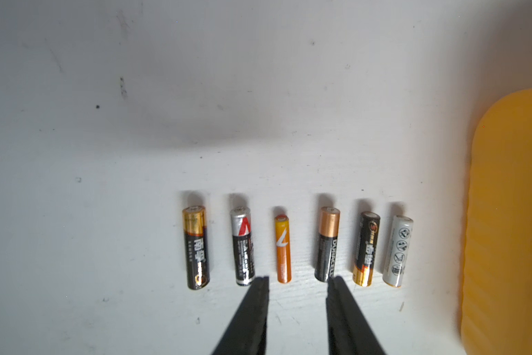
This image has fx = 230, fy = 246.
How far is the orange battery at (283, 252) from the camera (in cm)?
15.1
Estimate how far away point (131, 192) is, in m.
0.149
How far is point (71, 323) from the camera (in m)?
0.152
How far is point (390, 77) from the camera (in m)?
0.167
